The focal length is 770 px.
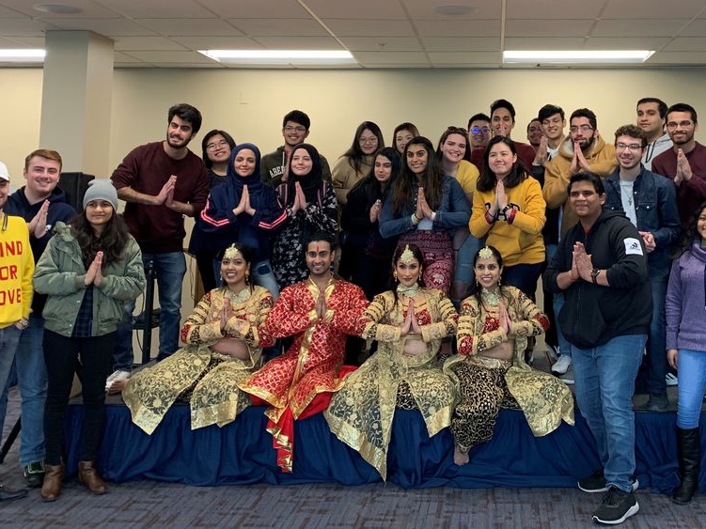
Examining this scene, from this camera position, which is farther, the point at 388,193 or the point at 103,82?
the point at 103,82

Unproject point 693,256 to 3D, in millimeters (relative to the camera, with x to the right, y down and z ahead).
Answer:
(1551, -39, 3445)

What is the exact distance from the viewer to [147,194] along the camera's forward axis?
14.9 ft

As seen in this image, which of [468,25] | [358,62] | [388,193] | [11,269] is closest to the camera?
[11,269]

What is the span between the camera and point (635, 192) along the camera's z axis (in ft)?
12.6

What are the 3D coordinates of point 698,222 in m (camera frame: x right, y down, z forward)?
(1.57, -0.19, 3.44)

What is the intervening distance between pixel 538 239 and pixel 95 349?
7.72ft

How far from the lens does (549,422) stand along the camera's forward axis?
3.64 m

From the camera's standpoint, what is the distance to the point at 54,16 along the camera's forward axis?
602cm

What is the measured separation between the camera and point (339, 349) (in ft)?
13.3

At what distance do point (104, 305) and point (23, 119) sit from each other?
5506 millimetres

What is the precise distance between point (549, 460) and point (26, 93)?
6874 millimetres

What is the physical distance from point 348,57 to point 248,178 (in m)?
3.35

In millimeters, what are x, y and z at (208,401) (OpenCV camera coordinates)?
(-713, 677, 3801)

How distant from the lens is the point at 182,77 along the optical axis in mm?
7943

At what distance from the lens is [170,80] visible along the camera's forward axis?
26.1 feet

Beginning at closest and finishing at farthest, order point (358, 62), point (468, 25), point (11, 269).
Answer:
point (11, 269) < point (468, 25) < point (358, 62)

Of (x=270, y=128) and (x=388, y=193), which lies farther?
(x=270, y=128)

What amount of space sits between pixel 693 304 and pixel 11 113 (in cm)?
727

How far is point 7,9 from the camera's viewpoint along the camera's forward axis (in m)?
5.84

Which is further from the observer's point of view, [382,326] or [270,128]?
[270,128]

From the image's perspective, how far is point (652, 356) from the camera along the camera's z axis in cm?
387

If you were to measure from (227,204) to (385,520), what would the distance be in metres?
1.93
